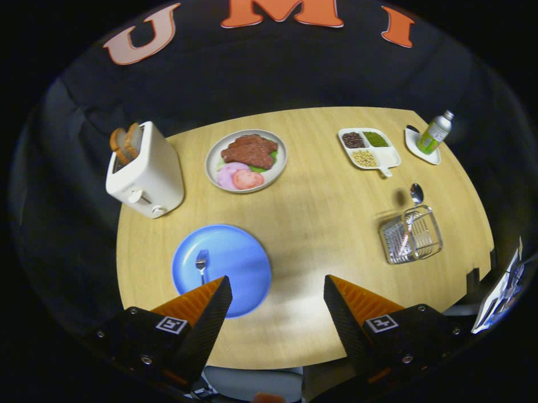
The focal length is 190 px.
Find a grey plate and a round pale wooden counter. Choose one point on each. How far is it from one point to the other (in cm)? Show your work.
Grey plate: at (271, 175), depth ≈ 40.9 cm
Round pale wooden counter: at (319, 204), depth ≈ 37.4 cm
Gap across the image ≈ 12.4 cm
Depth gap = 40.9 - 37.4 = 3.5 cm
Distance = √(gap across the image² + depth gap²) = √(12.4² + 3.5²) = 12.9 cm
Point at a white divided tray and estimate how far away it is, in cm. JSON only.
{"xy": [369, 148], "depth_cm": 42.5}
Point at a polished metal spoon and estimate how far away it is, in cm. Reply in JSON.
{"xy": [416, 194], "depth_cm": 31.2}
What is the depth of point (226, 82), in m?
0.429
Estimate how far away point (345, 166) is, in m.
0.415
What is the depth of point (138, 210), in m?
0.326
